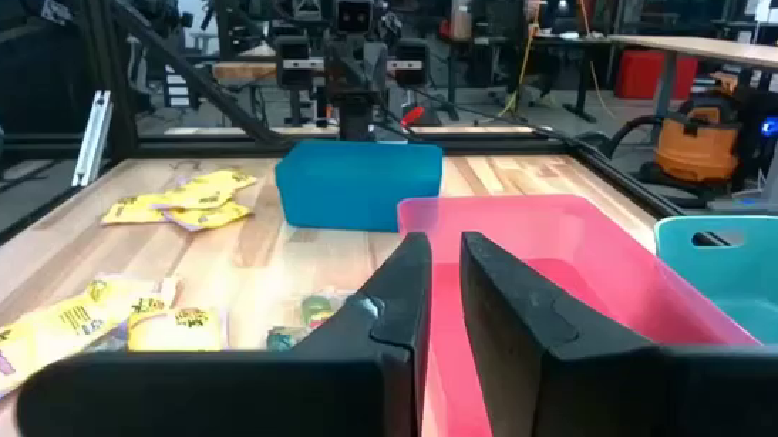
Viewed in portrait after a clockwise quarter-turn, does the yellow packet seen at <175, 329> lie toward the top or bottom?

top

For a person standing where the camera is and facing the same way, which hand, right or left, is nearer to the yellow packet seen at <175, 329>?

left

